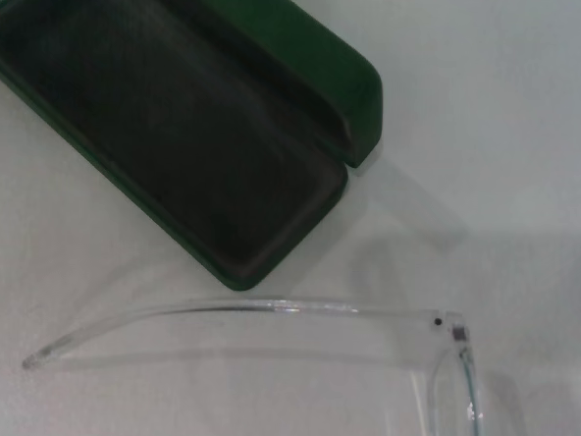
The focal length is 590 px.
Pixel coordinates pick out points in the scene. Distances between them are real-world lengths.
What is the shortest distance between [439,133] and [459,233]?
0.048m

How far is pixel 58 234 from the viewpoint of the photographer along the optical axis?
24.4 centimetres

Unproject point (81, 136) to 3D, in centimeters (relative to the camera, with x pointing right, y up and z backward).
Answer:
(-8.4, 3.3, -24.3)

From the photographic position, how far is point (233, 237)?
23.3 centimetres

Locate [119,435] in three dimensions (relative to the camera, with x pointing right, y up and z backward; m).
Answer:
(-0.062, -0.079, -0.218)

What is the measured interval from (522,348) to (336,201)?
0.311 feet

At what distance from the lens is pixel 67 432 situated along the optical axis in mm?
217

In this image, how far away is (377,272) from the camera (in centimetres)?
24.5

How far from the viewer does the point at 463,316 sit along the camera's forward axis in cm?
24.0

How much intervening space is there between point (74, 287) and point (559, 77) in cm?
23.8

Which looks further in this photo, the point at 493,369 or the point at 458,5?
the point at 458,5

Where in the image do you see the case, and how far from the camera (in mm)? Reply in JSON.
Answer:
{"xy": [162, 136], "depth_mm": 246}

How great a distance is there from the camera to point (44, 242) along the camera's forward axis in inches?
9.56

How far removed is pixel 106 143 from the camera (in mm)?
243

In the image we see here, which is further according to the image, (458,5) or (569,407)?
(458,5)

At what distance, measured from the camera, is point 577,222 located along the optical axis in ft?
0.844

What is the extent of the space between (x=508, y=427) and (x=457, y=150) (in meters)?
0.118
